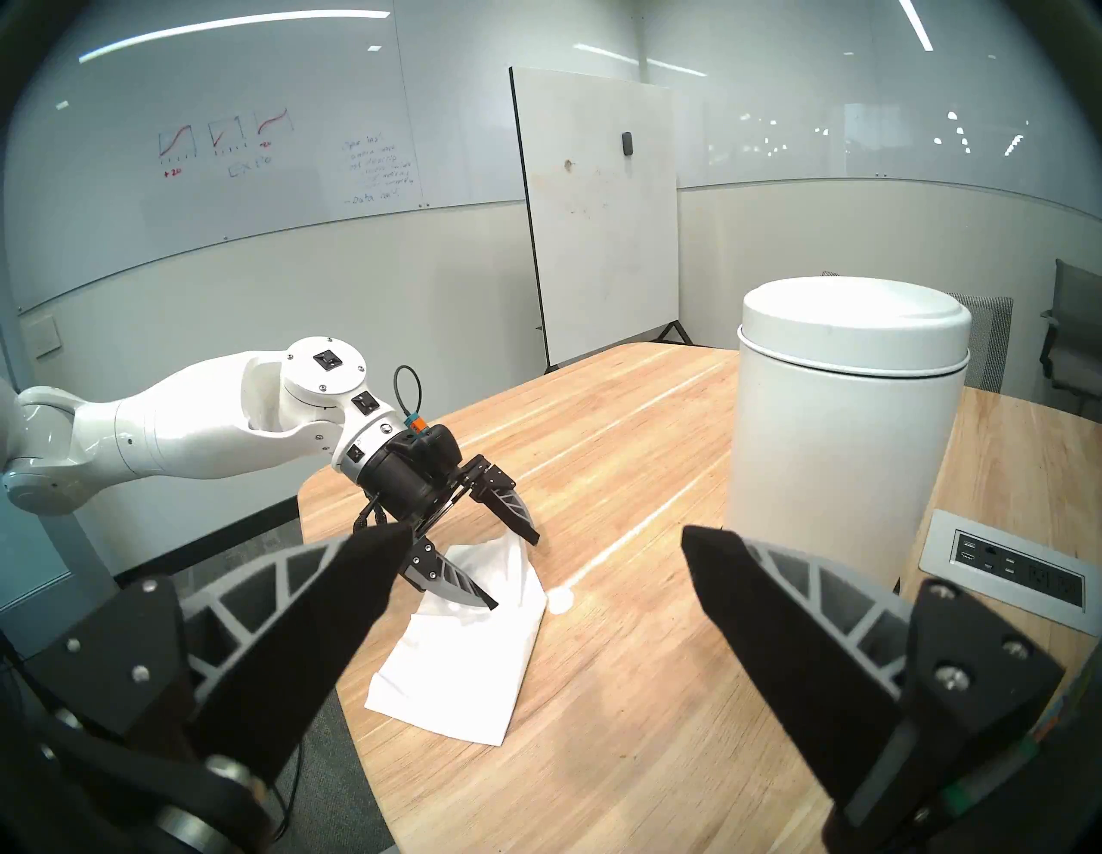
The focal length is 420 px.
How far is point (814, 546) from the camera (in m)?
0.294
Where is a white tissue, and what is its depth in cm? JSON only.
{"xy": [459, 674], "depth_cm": 33.6}
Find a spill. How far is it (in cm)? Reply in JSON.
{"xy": [558, 599], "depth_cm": 40.1}
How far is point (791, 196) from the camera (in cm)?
222.6
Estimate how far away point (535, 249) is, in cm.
204.8
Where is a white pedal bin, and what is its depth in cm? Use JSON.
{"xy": [835, 417], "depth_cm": 25.4}
